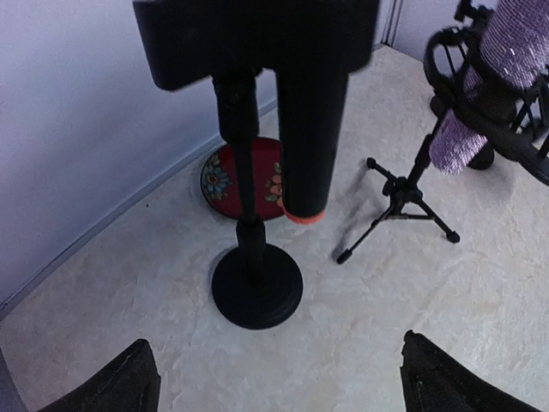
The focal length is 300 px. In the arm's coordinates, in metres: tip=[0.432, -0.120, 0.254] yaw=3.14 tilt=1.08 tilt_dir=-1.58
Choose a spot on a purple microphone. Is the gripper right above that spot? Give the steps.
Purple microphone: at (508, 34)
Where the gripper would land: (279, 383)
Error right in the picture ~ 0.123 m
Error up in the picture ~ 0.119 m
Picture right, in the arm's axes = (cos(yaw), sin(yaw)) = (cos(3.14), sin(3.14)) = (-1.000, 0.002)
Picture up, in the arm's axes = (-sin(yaw), cos(yaw)) = (-0.002, -1.000)
Move = error right * picture right + error up * picture up = 0.123 * (-1.000, 0.002) + 0.119 * (-0.002, -1.000) = (-0.123, -0.119) m
Goal = tip + move = (0.432, -0.120) + (-0.123, -0.119) = (0.309, -0.239) m
Length of the move = sqrt((-0.123)**2 + (-0.119)**2) = 0.171 m
Lined up (within 0.02 m)? 0.171 >= 0.02, so no
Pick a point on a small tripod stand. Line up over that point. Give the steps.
Small tripod stand: at (403, 192)
Where the gripper would land: (279, 383)
Error right in the picture ~ 0.160 m
Error up in the picture ~ 0.204 m
Picture right, in the arm's axes = (cos(yaw), sin(yaw)) = (cos(3.14), sin(3.14)) = (-1.000, 0.002)
Picture up, in the arm's axes = (-sin(yaw), cos(yaw)) = (-0.002, -1.000)
Move = error right * picture right + error up * picture up = 0.160 * (-1.000, 0.002) + 0.204 * (-0.002, -1.000) = (-0.160, -0.204) m
Goal = tip + move = (0.432, -0.120) + (-0.160, -0.204) = (0.272, -0.324) m
Length of the move = sqrt((-0.160)**2 + (-0.204)**2) = 0.259 m
Lined up before the move (within 0.02 m)? 0.259 >= 0.02, so no
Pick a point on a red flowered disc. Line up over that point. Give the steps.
Red flowered disc: at (218, 178)
Where the gripper would land: (279, 383)
Error right in the picture ~ -0.084 m
Error up in the picture ~ 0.284 m
Picture right, in the arm's axes = (cos(yaw), sin(yaw)) = (cos(3.14), sin(3.14)) = (-1.000, 0.002)
Picture up, in the arm's axes = (-sin(yaw), cos(yaw)) = (-0.002, -1.000)
Move = error right * picture right + error up * picture up = -0.084 * (-1.000, 0.002) + 0.284 * (-0.002, -1.000) = (0.083, -0.284) m
Goal = tip + move = (0.432, -0.120) + (0.083, -0.284) = (0.515, -0.404) m
Length of the move = sqrt(0.083**2 + (-0.284)**2) = 0.296 m
Lined up before the move (within 0.02 m)? 0.296 >= 0.02, so no
